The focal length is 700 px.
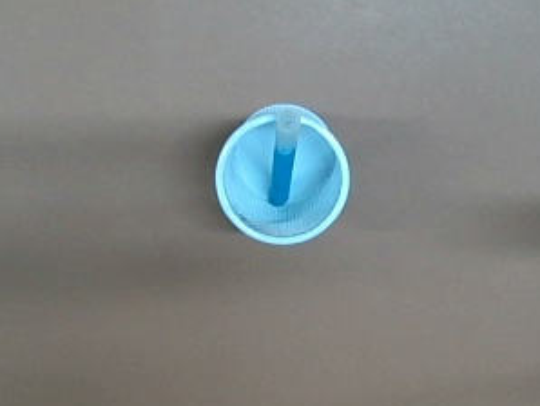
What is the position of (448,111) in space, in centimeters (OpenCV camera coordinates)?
(14.1, -7.2, 55.3)

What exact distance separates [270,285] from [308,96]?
160 millimetres

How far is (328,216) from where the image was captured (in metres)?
0.475

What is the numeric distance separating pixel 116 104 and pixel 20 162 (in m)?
0.093

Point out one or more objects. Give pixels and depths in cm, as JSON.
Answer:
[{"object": "blue marker", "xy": [278, 165], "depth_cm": 50.7}]

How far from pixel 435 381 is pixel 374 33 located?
300 mm

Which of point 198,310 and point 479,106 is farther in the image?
point 198,310

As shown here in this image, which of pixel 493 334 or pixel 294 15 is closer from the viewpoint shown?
pixel 294 15

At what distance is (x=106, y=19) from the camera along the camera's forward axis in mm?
543

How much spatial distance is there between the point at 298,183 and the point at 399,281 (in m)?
0.122

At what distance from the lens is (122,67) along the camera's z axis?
21.72 inches

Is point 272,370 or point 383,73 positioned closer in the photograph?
point 383,73

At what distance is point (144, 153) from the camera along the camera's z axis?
1.859ft

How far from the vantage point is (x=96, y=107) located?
1.835ft

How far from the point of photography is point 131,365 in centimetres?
60.9

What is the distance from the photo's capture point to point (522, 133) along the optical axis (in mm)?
555

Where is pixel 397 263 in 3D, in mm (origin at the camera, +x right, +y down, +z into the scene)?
(107, 51, 583)

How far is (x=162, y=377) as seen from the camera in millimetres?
611
